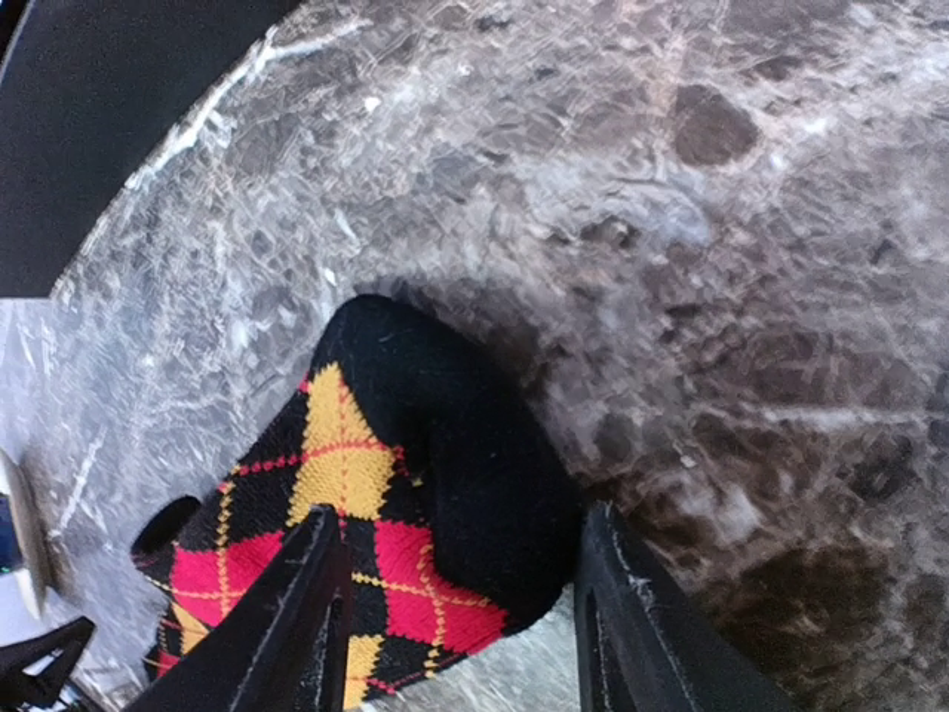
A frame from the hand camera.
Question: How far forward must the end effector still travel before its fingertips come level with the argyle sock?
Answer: Approx. 1.0 in.

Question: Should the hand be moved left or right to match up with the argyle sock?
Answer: Left.

